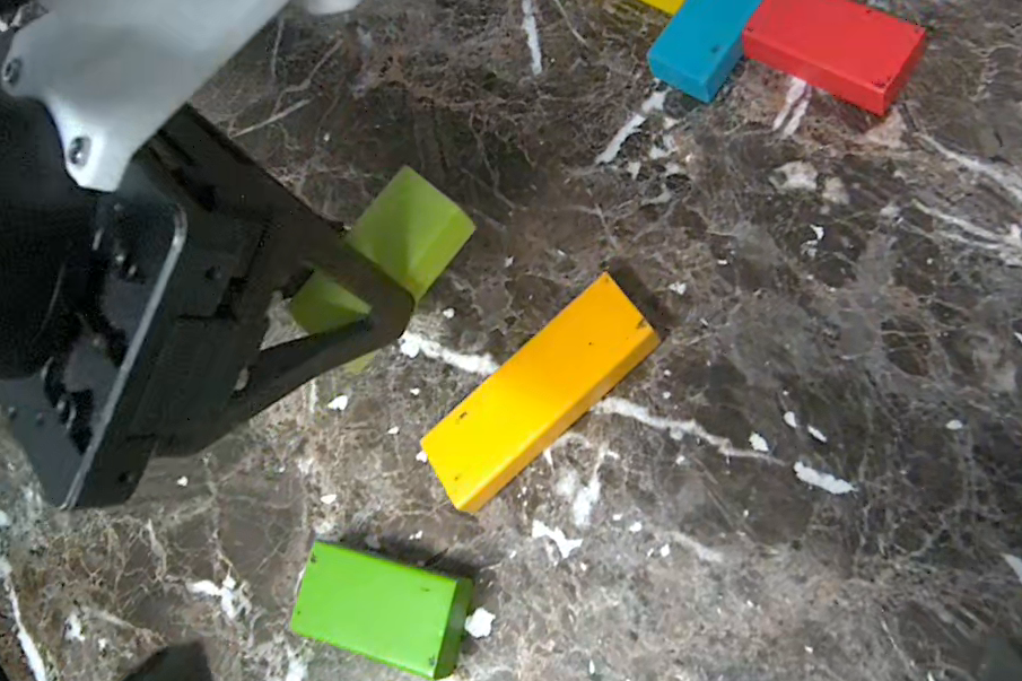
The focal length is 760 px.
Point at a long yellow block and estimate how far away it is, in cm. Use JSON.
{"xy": [557, 378], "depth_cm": 26.9}
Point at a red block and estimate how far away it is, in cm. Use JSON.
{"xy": [820, 40], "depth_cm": 28.7}
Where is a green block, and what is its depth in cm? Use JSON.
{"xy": [383, 609], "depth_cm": 25.9}
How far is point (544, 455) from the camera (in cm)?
27.7
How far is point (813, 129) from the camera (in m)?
0.29
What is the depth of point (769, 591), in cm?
24.0
